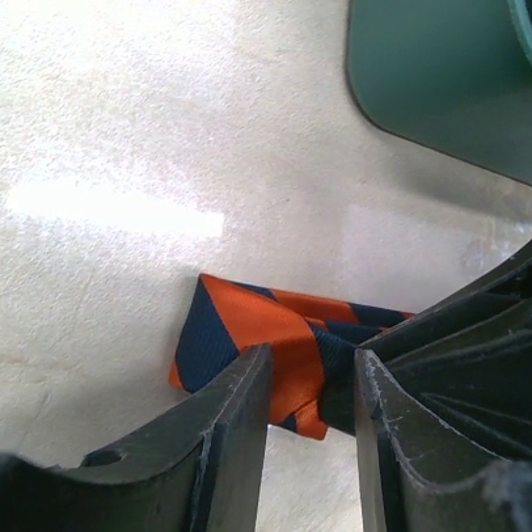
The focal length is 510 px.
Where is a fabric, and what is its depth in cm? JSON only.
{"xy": [312, 332], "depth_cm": 15.7}
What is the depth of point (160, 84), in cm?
16.0
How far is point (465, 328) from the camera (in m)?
0.146
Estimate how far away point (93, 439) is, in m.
0.146
